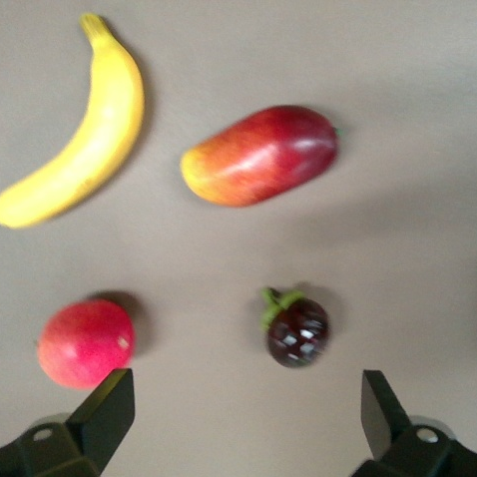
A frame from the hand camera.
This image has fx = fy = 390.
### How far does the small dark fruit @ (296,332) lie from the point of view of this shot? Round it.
about 32 centimeters

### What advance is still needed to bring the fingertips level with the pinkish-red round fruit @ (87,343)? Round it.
about 15 centimeters

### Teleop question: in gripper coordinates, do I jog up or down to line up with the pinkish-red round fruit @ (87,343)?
down

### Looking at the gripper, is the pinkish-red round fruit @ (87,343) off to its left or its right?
left

